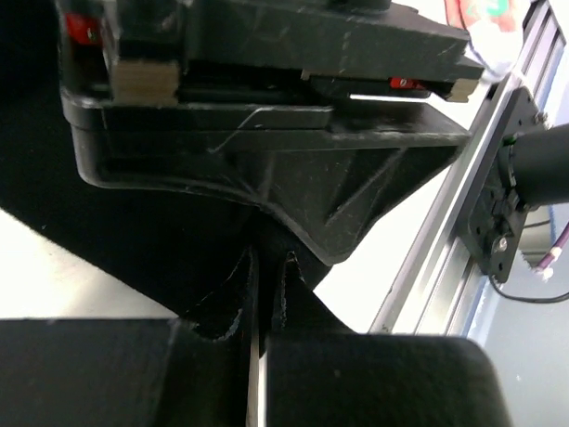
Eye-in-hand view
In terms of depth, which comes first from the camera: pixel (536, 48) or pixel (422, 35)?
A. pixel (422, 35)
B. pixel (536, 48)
A
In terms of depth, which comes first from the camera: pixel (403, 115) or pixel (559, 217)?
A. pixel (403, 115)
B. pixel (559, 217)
A
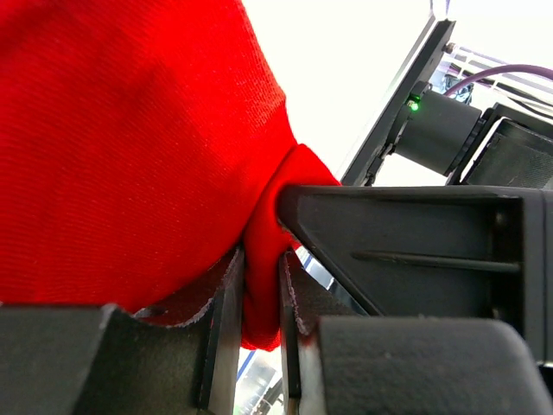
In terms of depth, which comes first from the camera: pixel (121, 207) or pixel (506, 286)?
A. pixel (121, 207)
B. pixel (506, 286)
A
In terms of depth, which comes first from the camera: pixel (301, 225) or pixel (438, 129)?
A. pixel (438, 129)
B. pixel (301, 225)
B
